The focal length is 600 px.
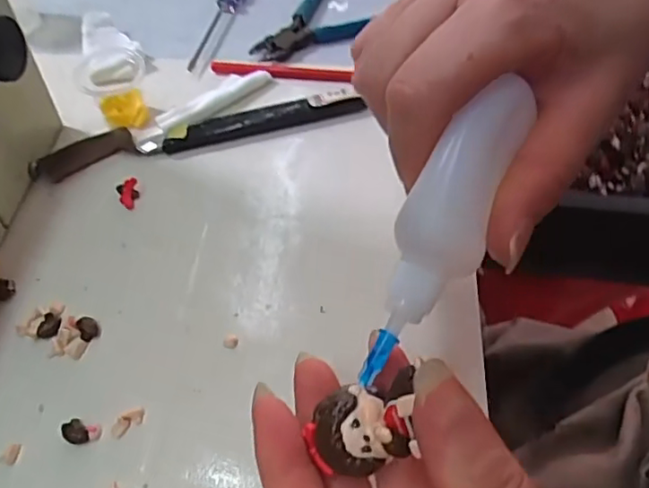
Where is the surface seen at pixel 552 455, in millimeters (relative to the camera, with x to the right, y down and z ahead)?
(129, 119, 336)

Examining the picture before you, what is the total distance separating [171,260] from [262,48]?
169 mm

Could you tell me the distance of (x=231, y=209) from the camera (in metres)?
0.31

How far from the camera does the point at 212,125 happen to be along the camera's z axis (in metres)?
0.34

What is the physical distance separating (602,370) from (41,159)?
14.40 inches

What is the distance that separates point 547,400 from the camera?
0.36 meters

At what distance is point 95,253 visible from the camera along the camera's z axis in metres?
0.29

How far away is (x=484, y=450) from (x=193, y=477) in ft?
0.41

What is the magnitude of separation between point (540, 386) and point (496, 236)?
0.705 feet

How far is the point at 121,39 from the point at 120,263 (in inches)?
7.04

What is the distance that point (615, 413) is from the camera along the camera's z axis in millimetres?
353

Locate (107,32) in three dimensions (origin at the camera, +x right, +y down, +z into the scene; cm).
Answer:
(-14.2, -13.8, 38.9)

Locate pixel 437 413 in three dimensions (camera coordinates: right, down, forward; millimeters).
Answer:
(28, 42, 148)

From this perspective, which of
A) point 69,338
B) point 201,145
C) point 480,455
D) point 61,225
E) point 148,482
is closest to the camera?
point 480,455

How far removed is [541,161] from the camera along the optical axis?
181 millimetres

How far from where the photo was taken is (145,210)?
0.31 m

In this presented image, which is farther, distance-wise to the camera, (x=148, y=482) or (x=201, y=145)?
(x=201, y=145)

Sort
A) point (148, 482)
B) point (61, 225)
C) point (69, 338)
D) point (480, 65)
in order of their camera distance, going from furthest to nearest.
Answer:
1. point (61, 225)
2. point (69, 338)
3. point (148, 482)
4. point (480, 65)

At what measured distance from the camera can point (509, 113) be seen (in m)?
0.18

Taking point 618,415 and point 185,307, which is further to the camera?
point 618,415

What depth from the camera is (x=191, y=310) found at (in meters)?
0.28

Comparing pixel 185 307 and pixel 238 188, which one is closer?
pixel 185 307

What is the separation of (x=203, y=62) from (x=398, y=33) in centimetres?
22.2
